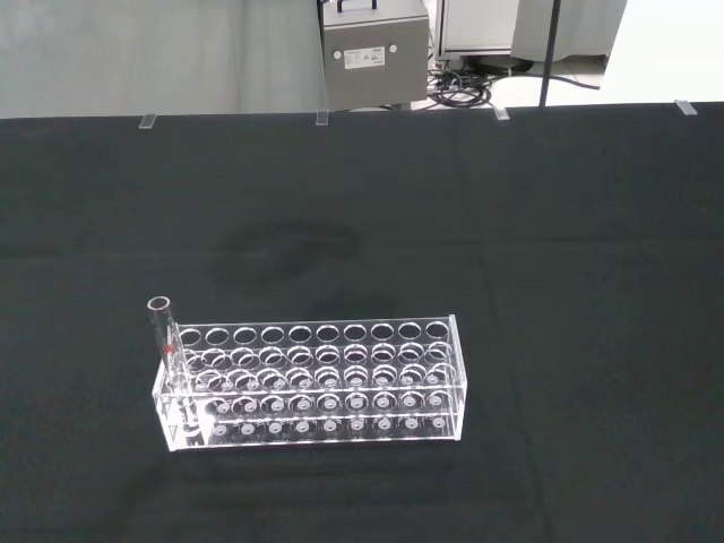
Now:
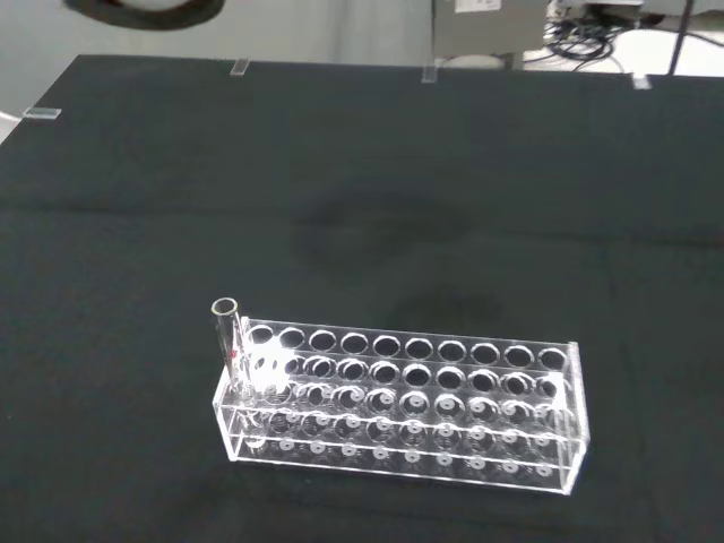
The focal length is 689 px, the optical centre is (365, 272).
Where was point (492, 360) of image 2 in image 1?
[389, 335]
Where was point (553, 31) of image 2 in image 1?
[435, 82]
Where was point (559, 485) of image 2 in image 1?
[451, 432]
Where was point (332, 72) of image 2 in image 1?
[233, 121]
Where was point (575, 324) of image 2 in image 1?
[458, 309]
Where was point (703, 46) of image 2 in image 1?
[567, 87]
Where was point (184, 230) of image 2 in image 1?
[109, 264]
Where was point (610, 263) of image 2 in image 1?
[483, 259]
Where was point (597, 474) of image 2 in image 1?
[483, 422]
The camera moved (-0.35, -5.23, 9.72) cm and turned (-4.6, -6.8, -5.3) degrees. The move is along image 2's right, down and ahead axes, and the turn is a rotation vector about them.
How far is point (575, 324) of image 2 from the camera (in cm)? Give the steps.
Same point in image 1: (458, 309)
Lens distortion: small
With the camera's turn undone = (458, 309) rotated by (4.6, 6.8, 5.3) degrees = (541, 266)
Disparity in y = 266 − 324 = -58 px
Pixels from centre = 266 − 272 = -6 px
Depth = (focal length × move down − pixels from centre × move ahead) ÷ disparity = (689 × (-5.23) − (-6) × 9.72) ÷ (-58) = (-3603.47 − (-58.32)) ÷ (-58) = -3545.15 ÷ (-58) = 61.1 cm
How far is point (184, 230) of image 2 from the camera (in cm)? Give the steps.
Same point in image 1: (109, 264)
Lens distortion: small
With the camera's turn undone = (109, 264) rotated by (4.6, 6.8, 5.3) degrees = (202, 191)
Disparity in y = 191 − 230 = -39 px
Pixels from centre = 191 − 272 = -81 px
Depth = (focal length × move down − pixels from centre × move ahead) ÷ disparity = (689 × (-5.23) − (-81) × 9.72) ÷ (-39) = (-3603.47 − (-787.32)) ÷ (-39) = -2816.15 ÷ (-39) = 72.2 cm
